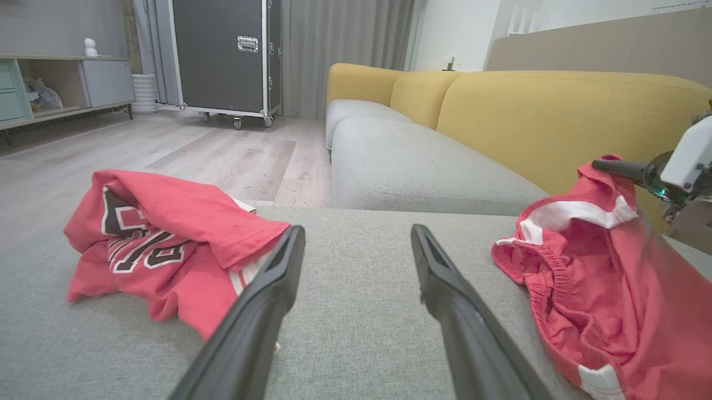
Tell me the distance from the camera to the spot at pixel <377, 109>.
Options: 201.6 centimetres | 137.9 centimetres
201.6 centimetres
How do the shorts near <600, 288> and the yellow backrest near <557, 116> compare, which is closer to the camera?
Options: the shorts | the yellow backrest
the shorts
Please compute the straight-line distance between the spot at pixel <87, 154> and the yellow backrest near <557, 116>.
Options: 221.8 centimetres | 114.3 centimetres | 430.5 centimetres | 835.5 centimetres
221.8 centimetres
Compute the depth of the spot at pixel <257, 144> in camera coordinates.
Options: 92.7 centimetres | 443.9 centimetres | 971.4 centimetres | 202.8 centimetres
202.8 centimetres
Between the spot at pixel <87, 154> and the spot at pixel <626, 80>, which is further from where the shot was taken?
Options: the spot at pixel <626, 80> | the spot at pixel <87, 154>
the spot at pixel <87, 154>
